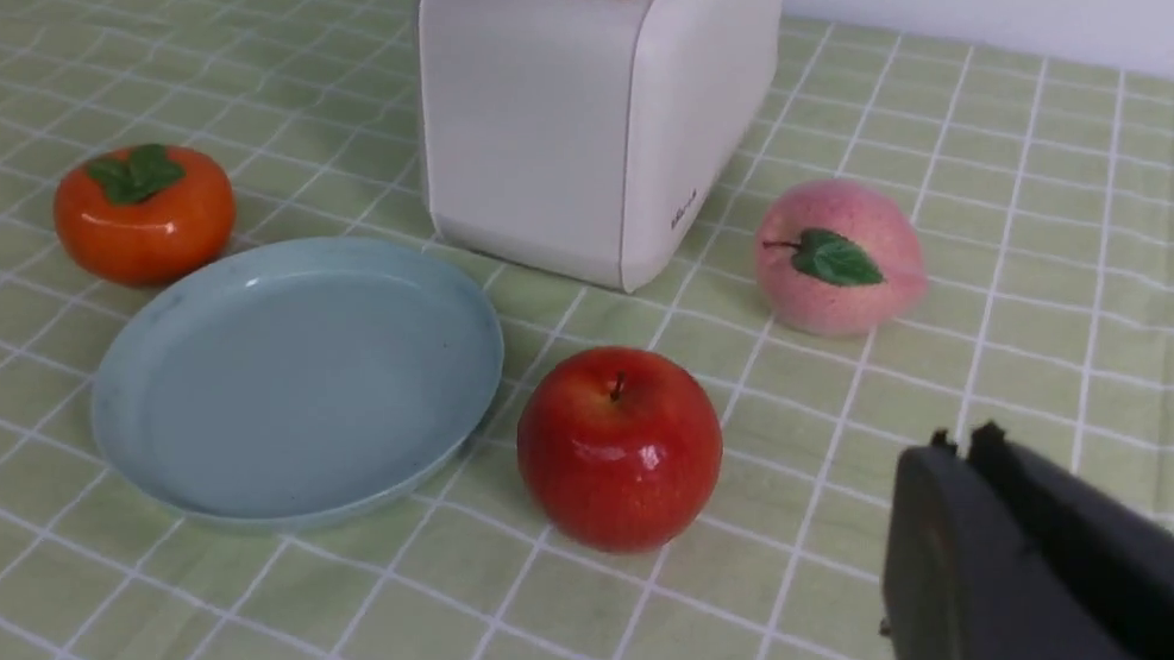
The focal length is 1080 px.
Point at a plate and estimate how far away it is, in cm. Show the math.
Position in the image: (297, 379)
Edges: (94, 436), (500, 334)
Span in pixels = sqrt((500 - 94)**2 + (436 - 334)**2) = 419 px
Real span ~ 18.8 cm
Depth = focal length * real span / span in pixels = 1080 * 18.8 / 419 = 48.5 cm
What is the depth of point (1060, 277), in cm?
55.6
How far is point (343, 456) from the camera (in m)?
0.481
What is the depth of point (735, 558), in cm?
43.4
